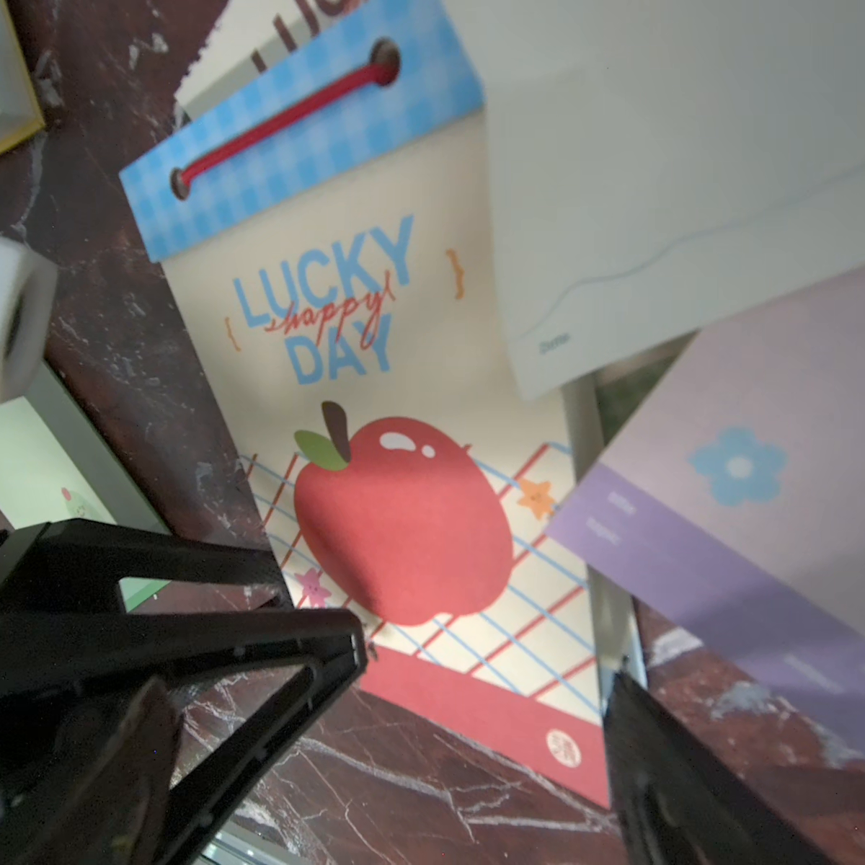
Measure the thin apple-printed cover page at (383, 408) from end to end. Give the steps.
True size ≈ 14.0 cm
Endpoints: (321, 185), (476, 740)
Apparent size = √((476 - 321)² + (740 - 185)²) = 576 px
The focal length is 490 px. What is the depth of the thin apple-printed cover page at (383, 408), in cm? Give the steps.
Distance = focal length · true size / apparent size = 490 · 14.0 / 576 = 11.9 cm
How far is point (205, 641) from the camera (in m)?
0.104
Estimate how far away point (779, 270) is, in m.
0.067
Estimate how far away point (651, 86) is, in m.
0.066
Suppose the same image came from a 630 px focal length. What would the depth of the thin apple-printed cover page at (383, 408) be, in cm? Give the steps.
Distance = focal length · true size / apparent size = 630 · 14.0 / 576 = 15.3 cm
